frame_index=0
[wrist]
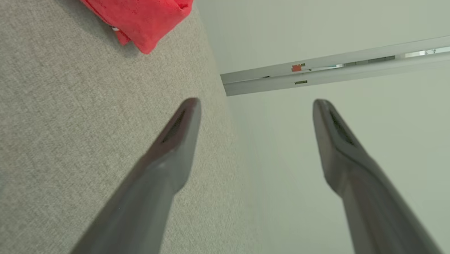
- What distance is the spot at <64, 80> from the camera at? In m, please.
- about 0.173 m
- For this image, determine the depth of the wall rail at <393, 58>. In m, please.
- about 0.675 m
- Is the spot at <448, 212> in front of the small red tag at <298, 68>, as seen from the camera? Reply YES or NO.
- NO
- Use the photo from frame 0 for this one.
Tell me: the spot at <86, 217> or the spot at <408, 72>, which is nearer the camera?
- the spot at <86, 217>
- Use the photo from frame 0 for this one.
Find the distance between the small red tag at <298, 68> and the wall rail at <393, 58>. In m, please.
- about 0.245 m
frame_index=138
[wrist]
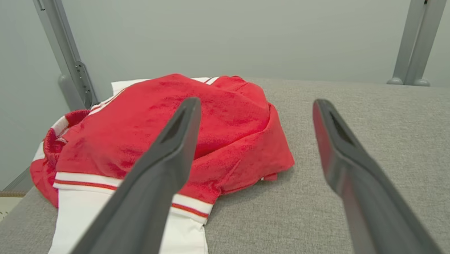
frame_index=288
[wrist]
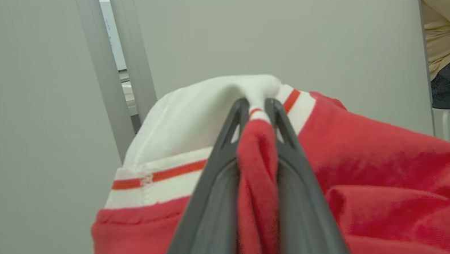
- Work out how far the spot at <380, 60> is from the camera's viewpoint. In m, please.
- about 0.792 m
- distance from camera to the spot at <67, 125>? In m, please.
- about 0.457 m
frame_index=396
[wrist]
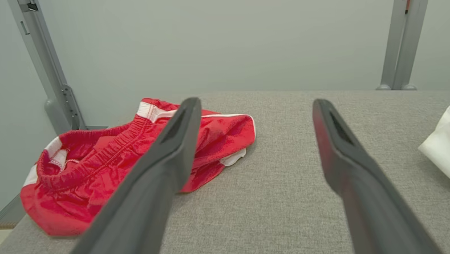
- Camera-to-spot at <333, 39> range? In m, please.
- about 0.678 m
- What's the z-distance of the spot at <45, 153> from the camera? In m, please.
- about 0.309 m
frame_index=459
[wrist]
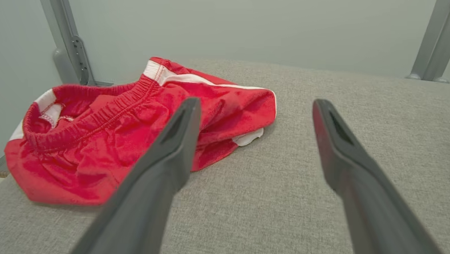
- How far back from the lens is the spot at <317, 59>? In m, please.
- about 0.692 m
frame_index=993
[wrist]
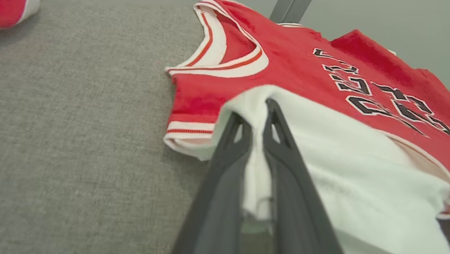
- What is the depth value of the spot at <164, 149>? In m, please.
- about 0.163 m
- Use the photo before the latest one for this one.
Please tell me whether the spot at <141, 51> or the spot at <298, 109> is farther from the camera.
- the spot at <141, 51>
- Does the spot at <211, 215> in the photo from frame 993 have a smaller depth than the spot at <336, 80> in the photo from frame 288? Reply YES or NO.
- YES
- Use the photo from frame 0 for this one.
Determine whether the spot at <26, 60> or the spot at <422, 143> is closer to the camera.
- the spot at <26, 60>
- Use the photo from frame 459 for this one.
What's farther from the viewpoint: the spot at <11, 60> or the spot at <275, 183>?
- the spot at <11, 60>
